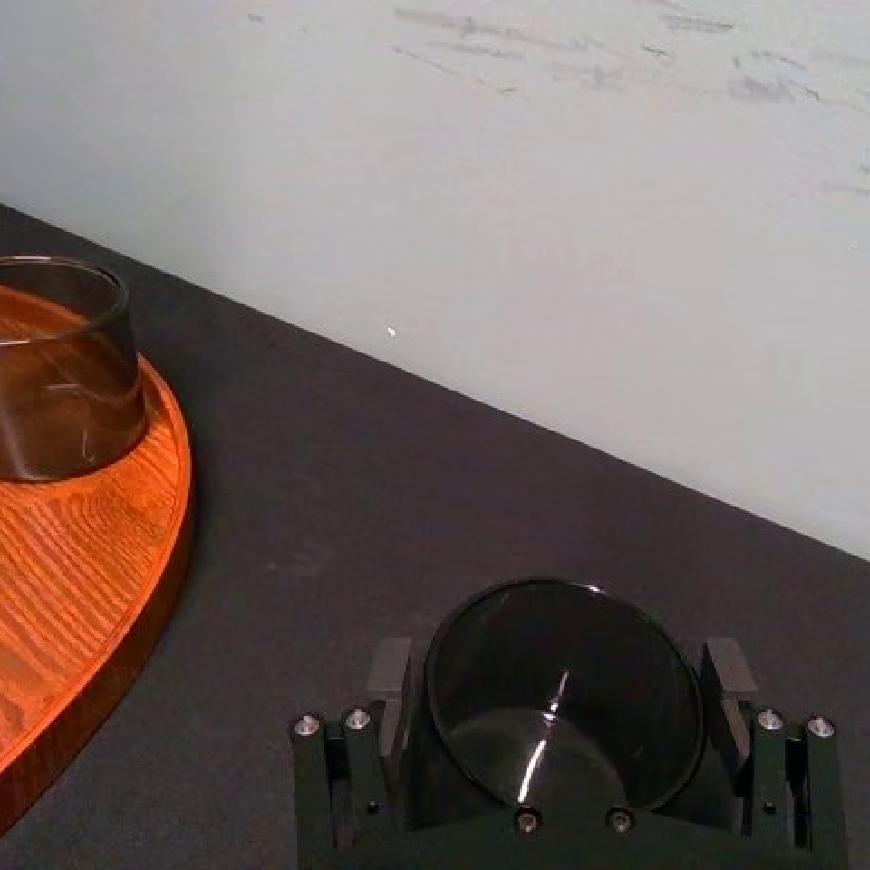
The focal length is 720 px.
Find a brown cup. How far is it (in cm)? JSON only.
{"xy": [48, 406], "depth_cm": 24.5}
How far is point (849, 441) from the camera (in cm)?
30.0
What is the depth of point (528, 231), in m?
0.317
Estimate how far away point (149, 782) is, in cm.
18.6
